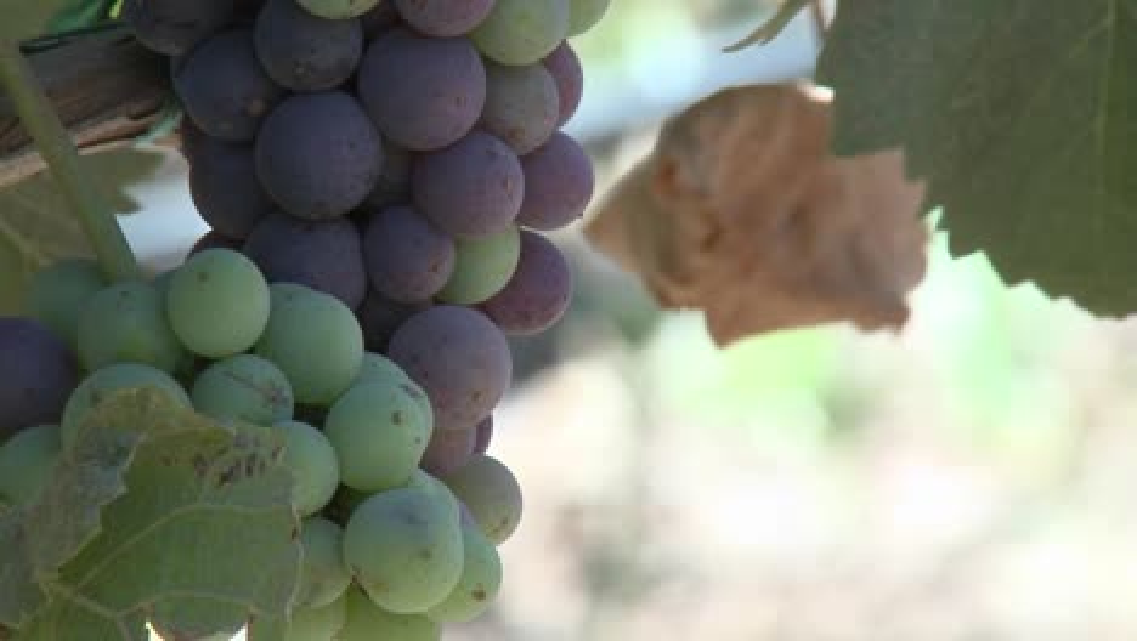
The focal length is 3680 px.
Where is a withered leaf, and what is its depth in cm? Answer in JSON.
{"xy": [766, 219], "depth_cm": 57.4}
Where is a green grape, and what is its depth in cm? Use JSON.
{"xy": [112, 387], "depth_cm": 36.2}
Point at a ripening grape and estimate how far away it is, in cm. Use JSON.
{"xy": [319, 156], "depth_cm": 39.4}
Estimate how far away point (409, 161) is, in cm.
40.4
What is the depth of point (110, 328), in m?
0.371
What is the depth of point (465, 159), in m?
0.398
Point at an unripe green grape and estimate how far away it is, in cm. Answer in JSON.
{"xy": [404, 549], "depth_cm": 36.5}
